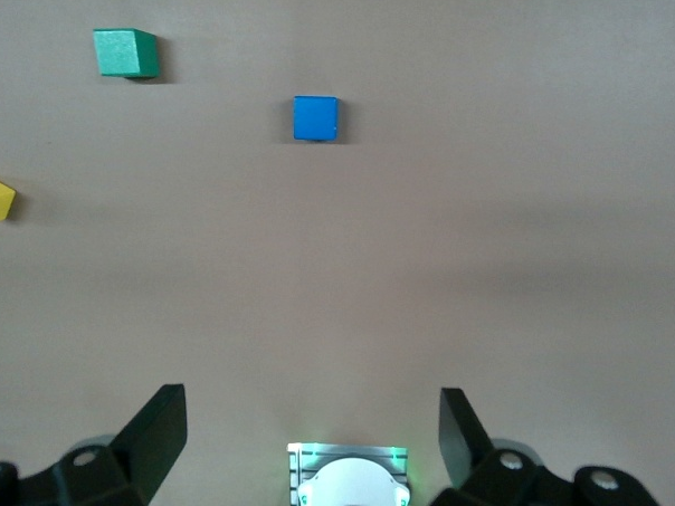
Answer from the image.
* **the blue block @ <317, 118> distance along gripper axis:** 0.368 m
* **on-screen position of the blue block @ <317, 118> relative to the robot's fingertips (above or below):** above
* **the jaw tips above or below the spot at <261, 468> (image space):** above
